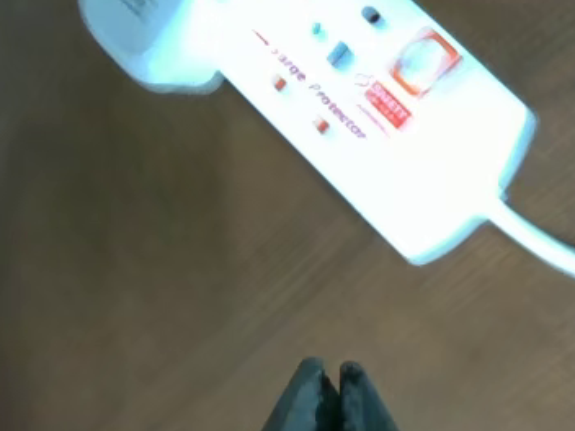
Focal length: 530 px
Prompt: What's the distance from my viewpoint to the point at (503, 291)?
Response: It's 0.202 m away.

Prompt: How far apart, point to point, are the point at (528, 402) and the point at (503, 291)?
Response: Approximately 0.046 m.

Prompt: Depth estimate for the point at (64, 247), please.
Response: I'd estimate 0.282 m.

Prompt: Quick one: depth of the point at (260, 309)?
Response: 0.244 m.

Prompt: Does the point at (528, 402) appear closer to the camera than the point at (113, 97) in this picture?
Response: Yep.

Prompt: What's the distance from my viewpoint to the point at (265, 273)?
Response: The camera is 0.240 m from the point at (265, 273).

Prompt: how far away is the point at (211, 330) from the camera in this shot
Response: 0.256 m from the camera.

